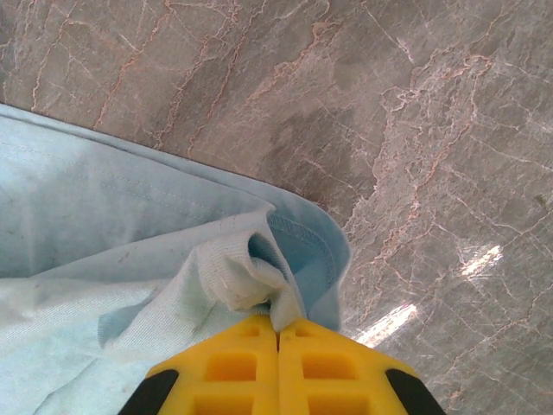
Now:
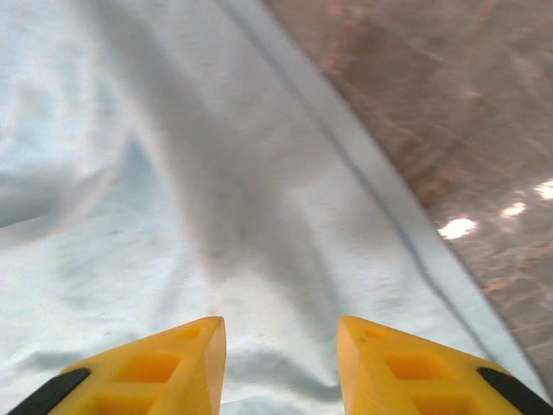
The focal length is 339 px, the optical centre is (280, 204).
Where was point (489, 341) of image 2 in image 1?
out of view
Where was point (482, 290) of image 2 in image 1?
out of view
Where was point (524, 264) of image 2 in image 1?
out of view
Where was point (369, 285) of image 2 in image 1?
out of view
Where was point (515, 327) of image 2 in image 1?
out of view
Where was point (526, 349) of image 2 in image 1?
out of view
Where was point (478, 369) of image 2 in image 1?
on the gripper
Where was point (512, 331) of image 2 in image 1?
out of view
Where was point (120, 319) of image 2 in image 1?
out of view
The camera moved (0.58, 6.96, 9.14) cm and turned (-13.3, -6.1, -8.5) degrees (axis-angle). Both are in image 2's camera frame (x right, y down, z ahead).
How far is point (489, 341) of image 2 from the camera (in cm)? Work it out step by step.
Match in image 1: out of view, so can't triangulate
Depth by eye ≈ 11.9 cm
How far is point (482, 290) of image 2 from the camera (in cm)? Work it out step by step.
Match in image 1: out of view, so can't triangulate
Depth by eye ≈ 11.2 cm
